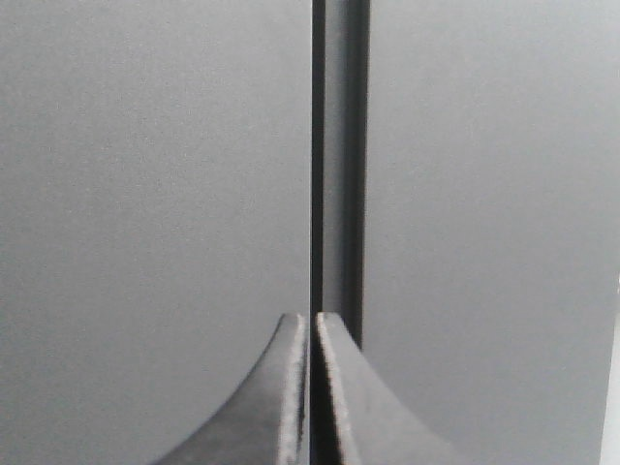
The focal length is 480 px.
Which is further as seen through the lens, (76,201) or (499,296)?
(499,296)

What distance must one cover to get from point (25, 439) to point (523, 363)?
506mm

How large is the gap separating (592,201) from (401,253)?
260 mm

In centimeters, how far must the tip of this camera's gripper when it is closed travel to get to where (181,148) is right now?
26.9

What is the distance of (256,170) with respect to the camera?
384 mm

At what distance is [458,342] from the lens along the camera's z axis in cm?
52.7

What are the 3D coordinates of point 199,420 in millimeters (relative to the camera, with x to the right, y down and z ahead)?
(-107, 199, 461)

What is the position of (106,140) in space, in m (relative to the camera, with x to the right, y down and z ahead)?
(-0.140, -0.049, 0.329)

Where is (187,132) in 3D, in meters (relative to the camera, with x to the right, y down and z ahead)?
(-0.091, -0.060, 0.354)

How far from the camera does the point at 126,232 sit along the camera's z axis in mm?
346

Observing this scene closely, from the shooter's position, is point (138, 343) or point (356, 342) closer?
point (138, 343)

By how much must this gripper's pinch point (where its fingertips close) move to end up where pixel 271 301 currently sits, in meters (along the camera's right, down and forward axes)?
(-0.033, 0.043, 0.293)

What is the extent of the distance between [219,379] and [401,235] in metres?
0.216

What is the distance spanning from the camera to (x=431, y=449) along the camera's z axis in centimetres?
6.5

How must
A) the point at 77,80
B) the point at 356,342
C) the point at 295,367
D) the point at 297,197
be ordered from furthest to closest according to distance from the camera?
1. the point at 356,342
2. the point at 297,197
3. the point at 77,80
4. the point at 295,367

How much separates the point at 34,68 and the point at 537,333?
56.5 cm

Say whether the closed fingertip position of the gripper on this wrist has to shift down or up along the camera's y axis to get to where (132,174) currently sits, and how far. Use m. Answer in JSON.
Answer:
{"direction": "up", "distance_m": 0.060}

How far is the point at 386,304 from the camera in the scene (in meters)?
0.480

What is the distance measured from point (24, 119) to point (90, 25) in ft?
0.241

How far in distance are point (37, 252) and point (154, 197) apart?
83mm

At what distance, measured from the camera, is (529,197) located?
0.531 meters

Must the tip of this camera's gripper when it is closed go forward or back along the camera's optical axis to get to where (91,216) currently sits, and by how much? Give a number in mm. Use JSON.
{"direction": "forward", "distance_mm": 216}

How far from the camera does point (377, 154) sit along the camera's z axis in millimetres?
445

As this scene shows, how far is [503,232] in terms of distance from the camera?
0.524 meters

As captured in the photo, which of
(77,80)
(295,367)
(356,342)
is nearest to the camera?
(295,367)

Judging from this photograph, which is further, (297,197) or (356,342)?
(356,342)

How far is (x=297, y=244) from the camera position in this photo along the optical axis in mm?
415
